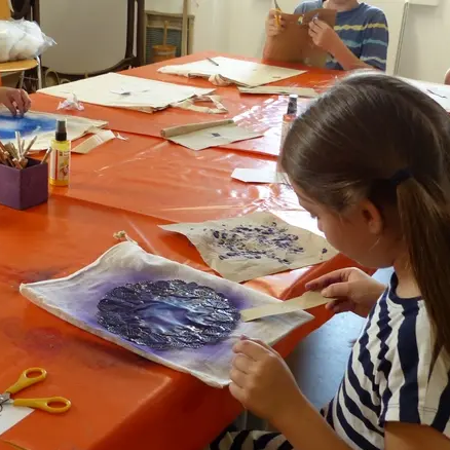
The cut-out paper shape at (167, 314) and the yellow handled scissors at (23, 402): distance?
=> Straight-line distance, the cut-out paper shape at (167, 314) to the yellow handled scissors at (23, 402): 0.28 m.
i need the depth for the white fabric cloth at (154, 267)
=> The depth at the white fabric cloth at (154, 267) is 1.56 m.
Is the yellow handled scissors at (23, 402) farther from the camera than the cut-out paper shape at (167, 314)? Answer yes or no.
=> No
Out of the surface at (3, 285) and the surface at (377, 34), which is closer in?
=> The surface at (3, 285) and the surface at (377, 34) differ in depth, and the closer of them is the surface at (3, 285).
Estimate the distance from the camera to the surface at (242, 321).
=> Relative to the camera, the surface at (242, 321) sits at a depth of 1.44 m.
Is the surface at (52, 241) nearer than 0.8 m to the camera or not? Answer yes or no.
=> No
